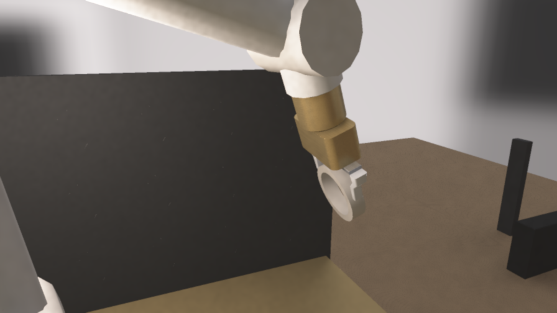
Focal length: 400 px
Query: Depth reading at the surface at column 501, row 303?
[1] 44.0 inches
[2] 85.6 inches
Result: 2
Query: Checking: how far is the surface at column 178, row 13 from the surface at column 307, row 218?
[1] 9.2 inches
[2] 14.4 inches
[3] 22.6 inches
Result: 3
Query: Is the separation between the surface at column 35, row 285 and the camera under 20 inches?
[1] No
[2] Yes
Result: 2
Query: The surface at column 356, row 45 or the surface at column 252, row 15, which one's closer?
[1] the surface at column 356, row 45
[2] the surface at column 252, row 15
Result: 2
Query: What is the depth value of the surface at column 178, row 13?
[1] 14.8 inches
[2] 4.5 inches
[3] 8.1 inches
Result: 1
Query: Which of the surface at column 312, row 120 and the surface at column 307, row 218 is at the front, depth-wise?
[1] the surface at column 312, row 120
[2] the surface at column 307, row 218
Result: 1
